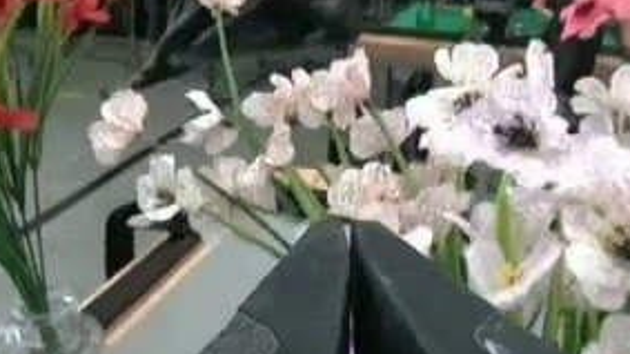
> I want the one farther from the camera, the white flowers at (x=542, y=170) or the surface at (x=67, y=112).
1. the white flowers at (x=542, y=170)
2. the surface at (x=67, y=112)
2
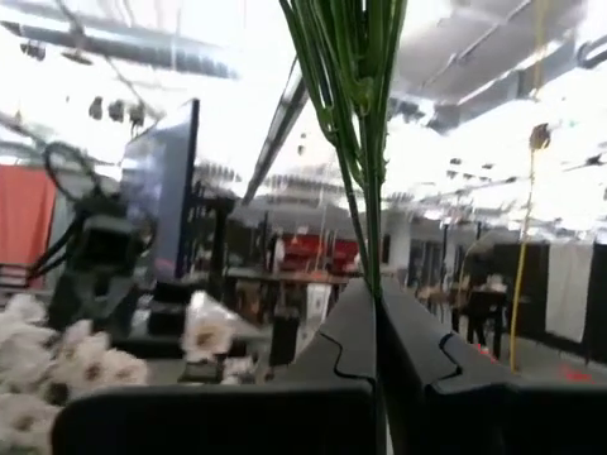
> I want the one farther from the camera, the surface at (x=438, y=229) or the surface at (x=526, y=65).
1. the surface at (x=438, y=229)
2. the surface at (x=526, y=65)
1
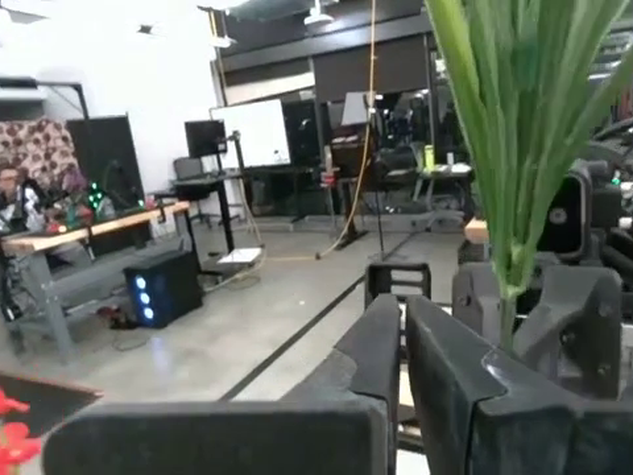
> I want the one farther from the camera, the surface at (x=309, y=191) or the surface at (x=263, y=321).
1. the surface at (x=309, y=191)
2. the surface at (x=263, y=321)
1
